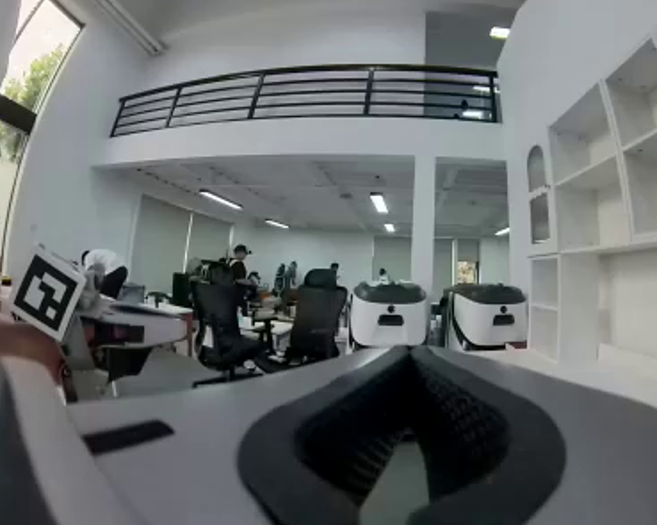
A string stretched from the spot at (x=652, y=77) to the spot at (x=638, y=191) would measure 461 mm.
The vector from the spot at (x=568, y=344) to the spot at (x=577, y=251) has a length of 427 mm.
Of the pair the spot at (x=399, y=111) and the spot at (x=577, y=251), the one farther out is the spot at (x=399, y=111).
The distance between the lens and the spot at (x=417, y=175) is 2406 mm.
